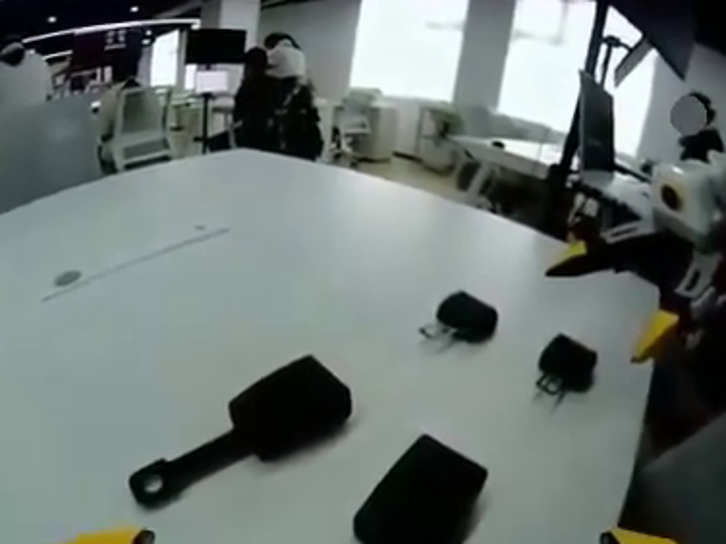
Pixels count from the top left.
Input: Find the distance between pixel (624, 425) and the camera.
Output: 28.6 cm.
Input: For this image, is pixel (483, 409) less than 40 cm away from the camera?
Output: Yes.
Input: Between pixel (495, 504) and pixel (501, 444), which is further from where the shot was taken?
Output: Pixel (501, 444).
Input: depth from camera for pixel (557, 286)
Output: 51.9 cm.
